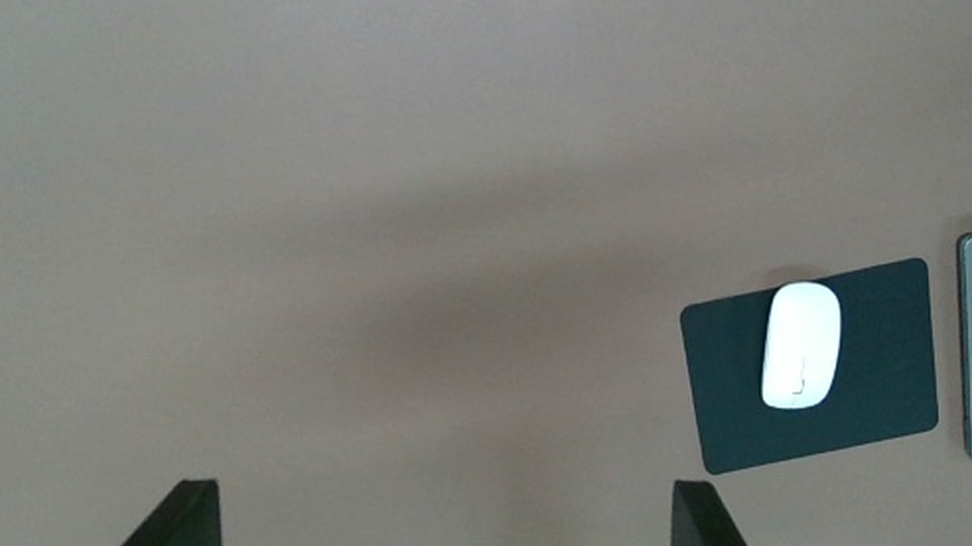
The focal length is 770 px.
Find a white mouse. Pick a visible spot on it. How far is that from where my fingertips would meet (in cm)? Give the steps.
Where the fingertips would meet: pixel (447, 498), depth ~ 16.4 cm
White mouse: pixel (801, 340), depth ~ 61.7 cm
Ahead = object depth - fingertip depth = 61.7 - 16.4 = 45.3 cm
Right of the fingertips ~ 25.8 cm
Down from the fingertips ~ 4.3 cm
Distance = sqrt(ahead**2 + right**2 + down**2) = sqrt(45.3**2 + 25.8**2 + 4.3**2) = 52.3 cm
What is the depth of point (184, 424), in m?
0.65
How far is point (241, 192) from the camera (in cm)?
59.7
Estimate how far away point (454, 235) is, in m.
0.61
